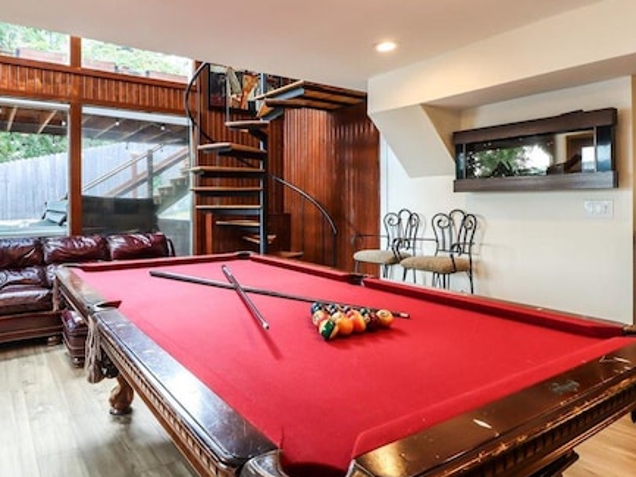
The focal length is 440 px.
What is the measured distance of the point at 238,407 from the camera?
3.22ft

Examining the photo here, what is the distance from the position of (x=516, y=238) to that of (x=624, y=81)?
1.40 metres

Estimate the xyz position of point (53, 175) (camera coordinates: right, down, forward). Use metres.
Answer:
(-3.10, -0.74, 4.72)

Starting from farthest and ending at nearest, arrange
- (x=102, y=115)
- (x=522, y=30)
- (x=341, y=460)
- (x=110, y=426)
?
1. (x=102, y=115)
2. (x=522, y=30)
3. (x=110, y=426)
4. (x=341, y=460)

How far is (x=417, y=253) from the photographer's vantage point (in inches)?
194

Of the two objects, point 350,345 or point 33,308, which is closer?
point 350,345

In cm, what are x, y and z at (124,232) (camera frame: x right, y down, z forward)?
(-244, -7, 521)

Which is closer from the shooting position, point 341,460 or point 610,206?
point 341,460

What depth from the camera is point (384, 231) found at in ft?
17.3

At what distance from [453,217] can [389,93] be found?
139cm

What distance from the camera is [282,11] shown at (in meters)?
2.62

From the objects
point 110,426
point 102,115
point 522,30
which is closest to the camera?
point 110,426

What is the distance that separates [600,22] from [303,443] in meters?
3.13

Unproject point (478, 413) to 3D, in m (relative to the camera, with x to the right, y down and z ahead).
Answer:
(0.32, 0.36, 0.99)

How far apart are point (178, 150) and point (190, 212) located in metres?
0.86

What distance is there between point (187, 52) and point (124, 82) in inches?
87.0

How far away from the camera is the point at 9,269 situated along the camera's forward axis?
398cm

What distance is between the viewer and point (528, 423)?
0.99 m

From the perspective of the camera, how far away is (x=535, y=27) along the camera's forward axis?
10.2ft

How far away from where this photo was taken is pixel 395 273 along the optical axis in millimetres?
5186

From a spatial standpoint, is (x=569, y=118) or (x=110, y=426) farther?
(x=569, y=118)

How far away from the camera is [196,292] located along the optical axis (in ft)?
7.20

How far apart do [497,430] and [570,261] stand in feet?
10.6
